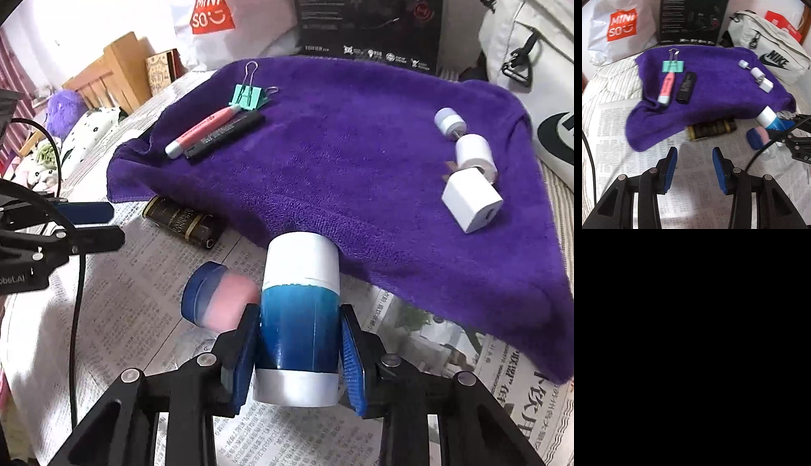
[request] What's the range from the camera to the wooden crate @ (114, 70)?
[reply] 0.609 metres
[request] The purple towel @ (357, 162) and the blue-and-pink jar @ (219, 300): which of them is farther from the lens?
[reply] the purple towel
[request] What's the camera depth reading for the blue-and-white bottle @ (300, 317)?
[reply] 0.094 metres
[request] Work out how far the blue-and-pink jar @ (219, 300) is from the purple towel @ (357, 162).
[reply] 0.131 metres
